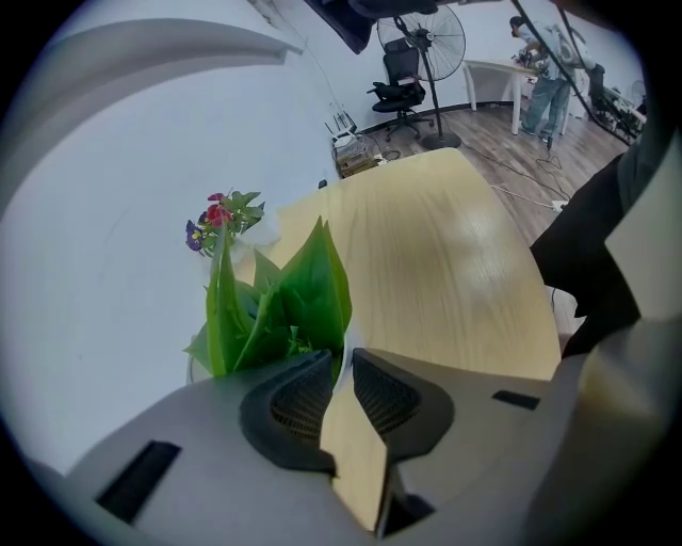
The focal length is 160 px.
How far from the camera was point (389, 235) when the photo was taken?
232 millimetres

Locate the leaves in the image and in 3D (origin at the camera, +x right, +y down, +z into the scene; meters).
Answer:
(292, 299), at (-0.033, 0.019, 0.107)

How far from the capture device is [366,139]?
50.51 inches

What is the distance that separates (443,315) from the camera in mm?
160

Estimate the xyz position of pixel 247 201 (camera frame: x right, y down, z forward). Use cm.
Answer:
(-18.4, -14.1, 27.7)

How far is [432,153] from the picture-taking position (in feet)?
0.840

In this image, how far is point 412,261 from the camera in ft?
0.658

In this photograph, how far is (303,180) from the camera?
83.2 cm

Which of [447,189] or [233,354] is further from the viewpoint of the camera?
[447,189]

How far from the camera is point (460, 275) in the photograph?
0.545 feet

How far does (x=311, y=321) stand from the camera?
105mm

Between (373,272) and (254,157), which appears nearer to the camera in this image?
(373,272)

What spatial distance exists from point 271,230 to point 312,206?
108mm

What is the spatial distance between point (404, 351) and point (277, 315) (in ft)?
0.472

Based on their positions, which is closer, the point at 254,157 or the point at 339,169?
the point at 254,157

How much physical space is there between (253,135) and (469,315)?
0.912m

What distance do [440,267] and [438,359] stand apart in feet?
0.359

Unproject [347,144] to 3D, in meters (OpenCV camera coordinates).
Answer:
(0.067, -1.200, 1.272)
